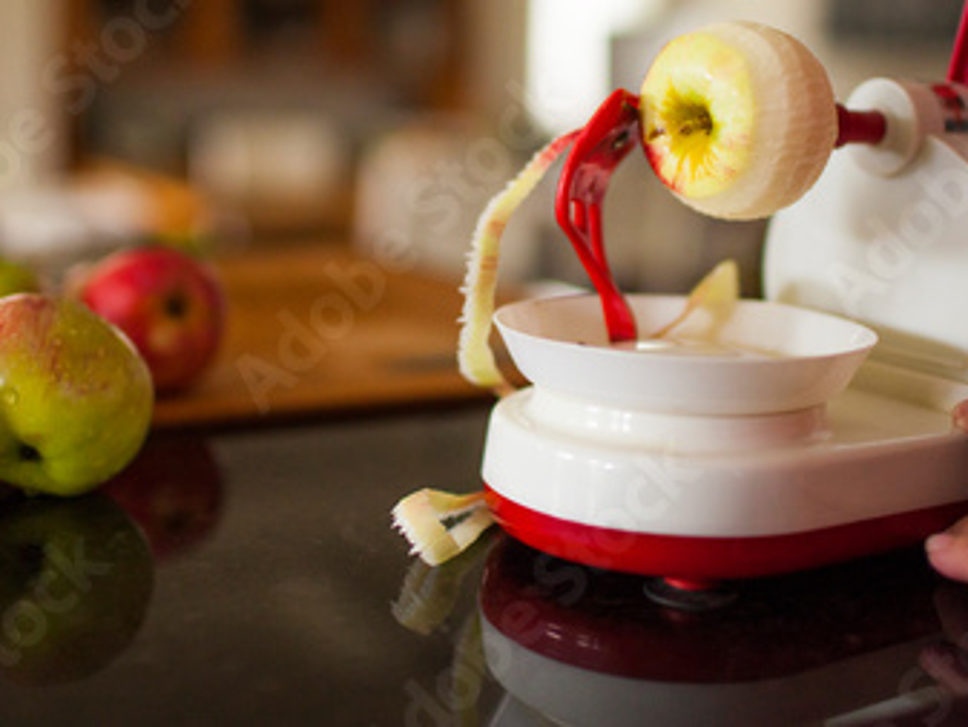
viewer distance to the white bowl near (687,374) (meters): 0.60
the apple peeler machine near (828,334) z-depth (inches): 26
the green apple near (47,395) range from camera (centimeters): 71
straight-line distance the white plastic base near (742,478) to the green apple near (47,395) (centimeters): 27
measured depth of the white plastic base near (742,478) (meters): 0.61
